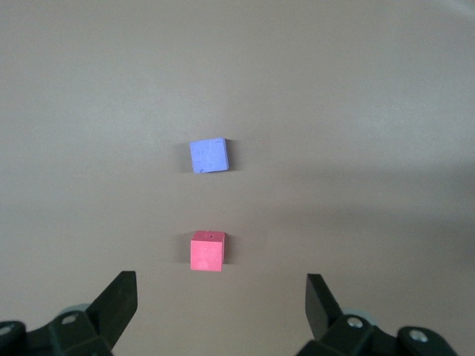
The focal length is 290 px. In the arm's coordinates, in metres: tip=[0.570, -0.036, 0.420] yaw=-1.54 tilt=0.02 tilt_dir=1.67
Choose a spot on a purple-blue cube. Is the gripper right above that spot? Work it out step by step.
Purple-blue cube: at (208, 152)
Spot straight below the gripper: (239, 192)
Error right in the picture ≈ -0.052 m
Error up in the picture ≈ 0.084 m
Picture right, in the arm's axes = (cos(yaw), sin(yaw)) = (cos(-1.54), sin(-1.54)) = (0.031, -1.000)
Picture up, in the arm's axes = (-sin(yaw), cos(yaw)) = (1.000, 0.031)
Move = error right × picture right + error up × picture up = -0.052 × (0.031, -1.000) + 0.084 × (1.000, 0.031) = (0.082, 0.055) m
Target = tip + move = (0.570, -0.036) + (0.082, 0.055) = (0.652, 0.019) m
Length of the move = √(0.082² + 0.055²) = 0.099 m
Lined up (within 0.02 m)? 0.099 ≥ 0.02, so no
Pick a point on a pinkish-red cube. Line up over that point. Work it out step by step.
Pinkish-red cube: at (206, 242)
Spot straight below the gripper: (239, 192)
Error right in the picture ≈ -0.064 m
Error up in the picture ≈ -0.086 m
Picture right, in the arm's axes = (cos(yaw), sin(yaw)) = (cos(-1.54), sin(-1.54)) = (0.031, -1.000)
Picture up, in the arm's axes = (-sin(yaw), cos(yaw)) = (1.000, 0.031)
Move = error right × picture right + error up × picture up = -0.064 × (0.031, -1.000) + (-0.086) × (1.000, 0.031) = (-0.088, 0.061) m
Target = tip + move = (0.570, -0.036) + (-0.088, 0.061) = (0.482, 0.025) m
Length of the move = √((-0.088)² + 0.061²) = 0.107 m
Lined up already (within 0.02 m)? 0.107 ≥ 0.02, so no
